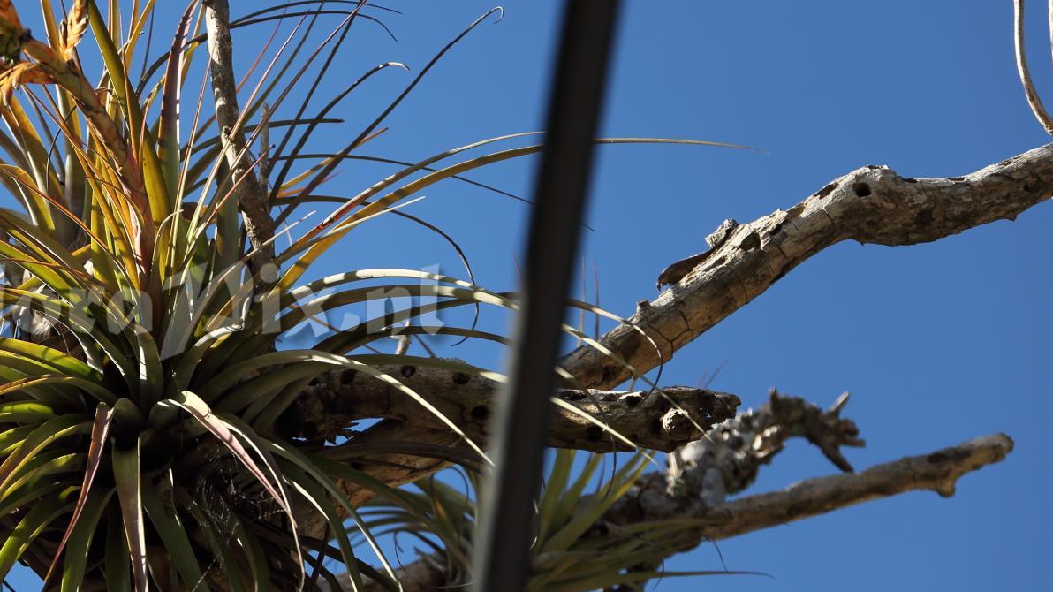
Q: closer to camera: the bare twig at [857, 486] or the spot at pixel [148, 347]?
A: the spot at pixel [148, 347]
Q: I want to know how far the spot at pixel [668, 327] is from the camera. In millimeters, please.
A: 1257 millimeters
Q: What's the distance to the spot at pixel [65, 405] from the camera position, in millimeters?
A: 1173 millimeters
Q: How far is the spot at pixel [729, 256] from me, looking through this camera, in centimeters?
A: 126.9 centimeters
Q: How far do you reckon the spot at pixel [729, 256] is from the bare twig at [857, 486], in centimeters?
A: 23.8 centimeters
